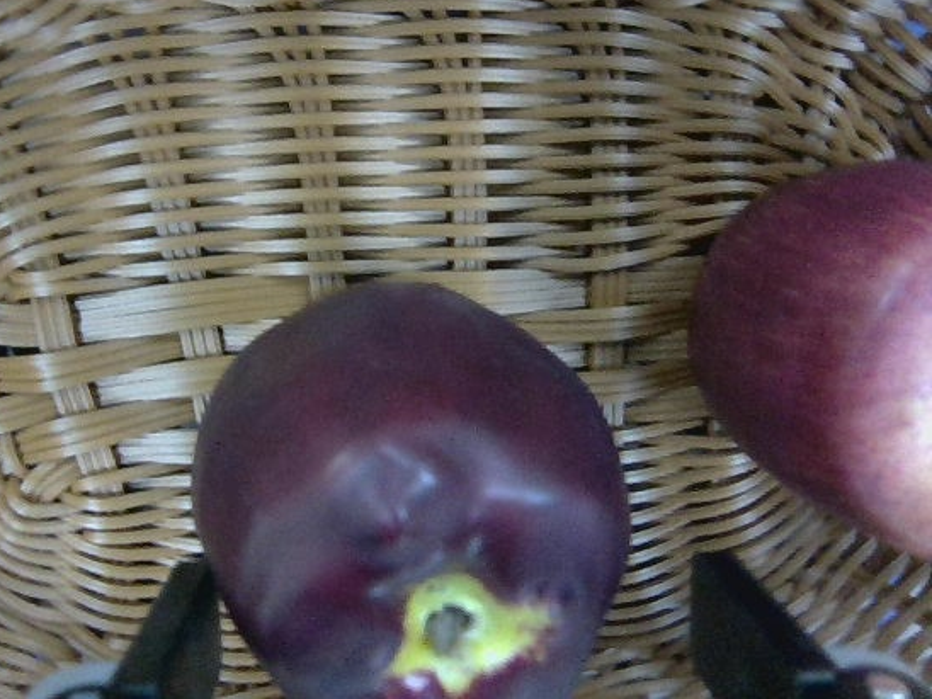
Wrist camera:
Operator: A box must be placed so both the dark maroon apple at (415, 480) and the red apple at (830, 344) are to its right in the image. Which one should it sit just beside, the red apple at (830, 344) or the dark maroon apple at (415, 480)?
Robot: The dark maroon apple.
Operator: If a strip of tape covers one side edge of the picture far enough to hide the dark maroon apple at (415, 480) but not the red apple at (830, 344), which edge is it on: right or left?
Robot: Left.
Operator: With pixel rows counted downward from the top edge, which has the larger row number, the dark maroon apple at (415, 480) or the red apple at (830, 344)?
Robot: The dark maroon apple.
